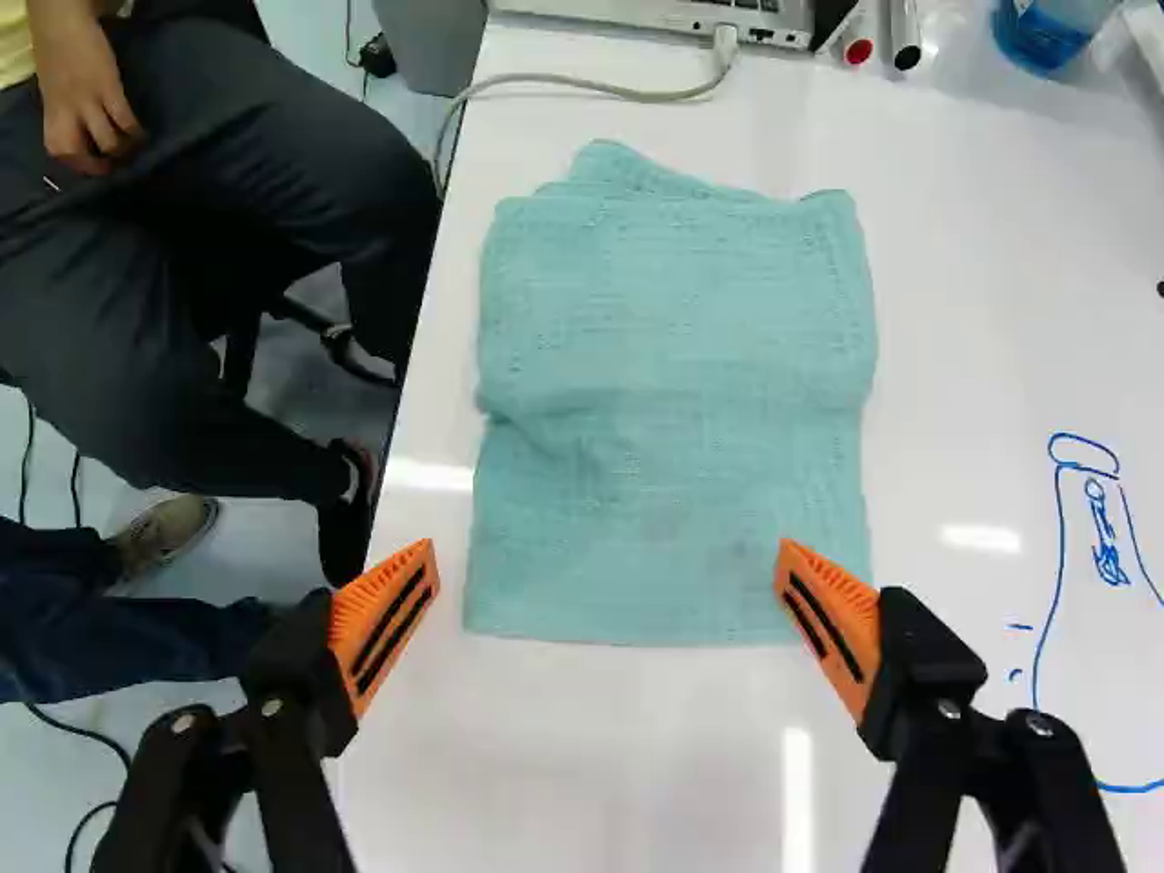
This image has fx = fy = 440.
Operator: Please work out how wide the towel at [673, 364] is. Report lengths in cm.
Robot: 17.9 centimetres
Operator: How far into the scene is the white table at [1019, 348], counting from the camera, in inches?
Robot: 9.4 inches
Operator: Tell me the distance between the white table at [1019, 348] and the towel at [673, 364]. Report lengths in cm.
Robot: 20.7 centimetres
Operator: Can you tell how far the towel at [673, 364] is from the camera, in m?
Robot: 0.194 metres
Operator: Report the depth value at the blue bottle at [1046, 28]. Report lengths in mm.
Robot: 287 millimetres
